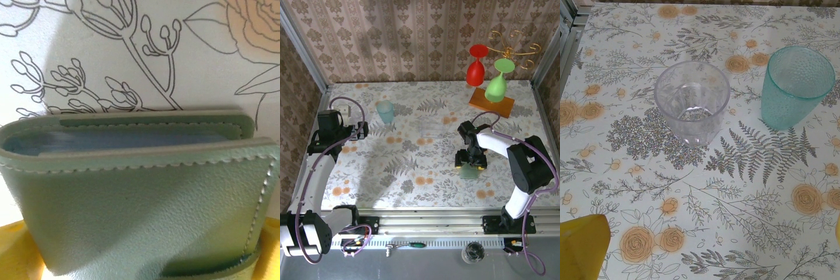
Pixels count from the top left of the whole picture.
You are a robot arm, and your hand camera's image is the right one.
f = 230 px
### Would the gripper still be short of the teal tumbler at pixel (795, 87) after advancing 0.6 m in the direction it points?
No

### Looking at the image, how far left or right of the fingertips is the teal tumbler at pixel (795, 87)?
Right: 0.104 m

